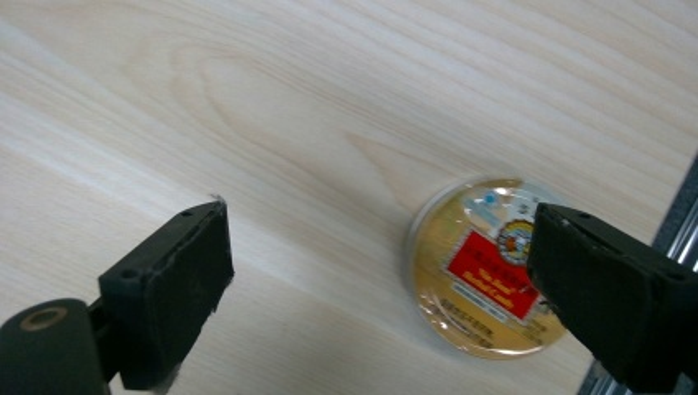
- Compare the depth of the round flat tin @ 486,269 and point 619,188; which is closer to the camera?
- The round flat tin @ 486,269.
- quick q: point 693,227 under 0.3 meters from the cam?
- Yes.
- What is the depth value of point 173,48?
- 0.152 meters.
